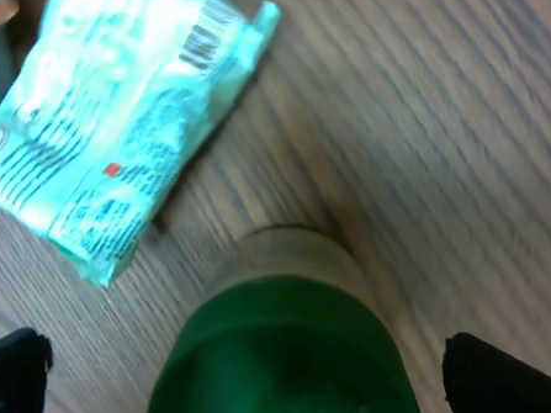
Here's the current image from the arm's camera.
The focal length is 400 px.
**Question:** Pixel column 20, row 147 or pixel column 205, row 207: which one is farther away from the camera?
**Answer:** Pixel column 205, row 207.

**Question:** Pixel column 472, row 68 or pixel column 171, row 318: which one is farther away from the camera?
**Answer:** Pixel column 171, row 318.

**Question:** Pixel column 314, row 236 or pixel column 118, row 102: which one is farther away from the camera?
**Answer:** Pixel column 314, row 236.

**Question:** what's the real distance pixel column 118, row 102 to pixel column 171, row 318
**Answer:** 9.6 centimetres.

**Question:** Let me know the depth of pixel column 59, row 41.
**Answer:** 14.0 centimetres.

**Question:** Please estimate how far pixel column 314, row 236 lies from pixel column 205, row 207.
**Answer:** 4.7 centimetres.

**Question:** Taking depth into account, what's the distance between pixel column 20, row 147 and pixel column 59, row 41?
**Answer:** 4.1 centimetres.

